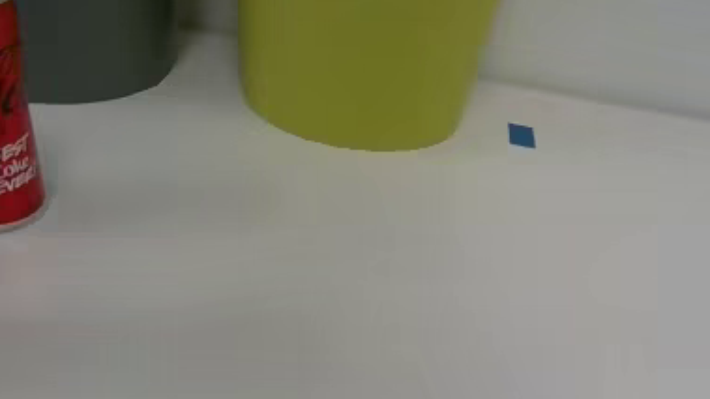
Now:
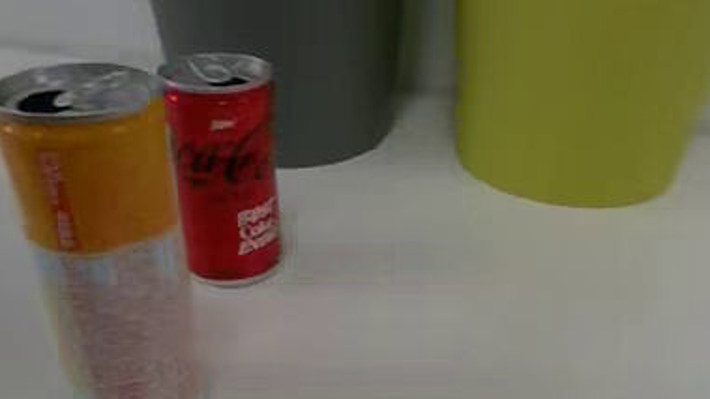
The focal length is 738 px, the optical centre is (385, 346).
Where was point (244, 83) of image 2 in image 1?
out of view
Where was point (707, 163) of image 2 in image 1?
[488, 110]
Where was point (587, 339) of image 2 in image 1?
[369, 280]
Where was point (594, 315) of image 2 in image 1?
[378, 256]
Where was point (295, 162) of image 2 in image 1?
[62, 98]
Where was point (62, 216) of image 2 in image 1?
out of view
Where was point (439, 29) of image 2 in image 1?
out of view
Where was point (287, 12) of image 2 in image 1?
out of view
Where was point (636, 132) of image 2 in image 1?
[416, 75]
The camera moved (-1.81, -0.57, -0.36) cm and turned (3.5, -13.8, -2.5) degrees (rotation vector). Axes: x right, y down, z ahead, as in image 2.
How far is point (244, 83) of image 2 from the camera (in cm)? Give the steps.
In image 1: out of view, so can't triangulate
Estimated depth: about 33.8 cm
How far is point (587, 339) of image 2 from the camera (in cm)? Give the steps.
In image 1: (369, 280)
Lens distortion: small
With the camera's turn undone = (369, 280) rotated by (-3.5, 13.8, 2.5) degrees = (551, 328)
Parallax in x = 551 - 587 = -36 px
Pixels from centre = 551 - 385 = 166 px
Depth = (focal length * move right - pixels from centre * move ahead) / parallax = (738 * (-1.81) - 166 * (-0.36)) / (-36) = (-1335.78 - (-59.76)) / (-36) = -1276.02 / (-36) = 35.4 cm
